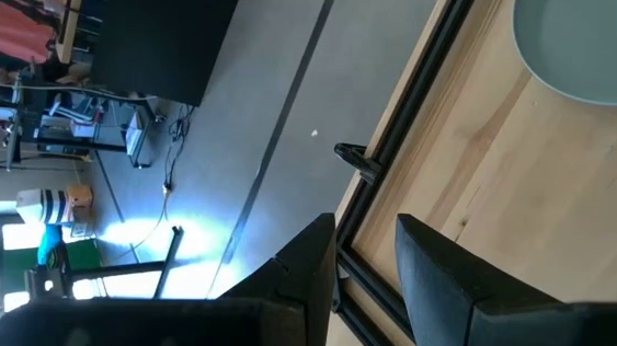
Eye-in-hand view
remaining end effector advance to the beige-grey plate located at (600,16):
9 inches
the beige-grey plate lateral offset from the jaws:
9 inches to the right
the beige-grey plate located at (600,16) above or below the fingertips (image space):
above
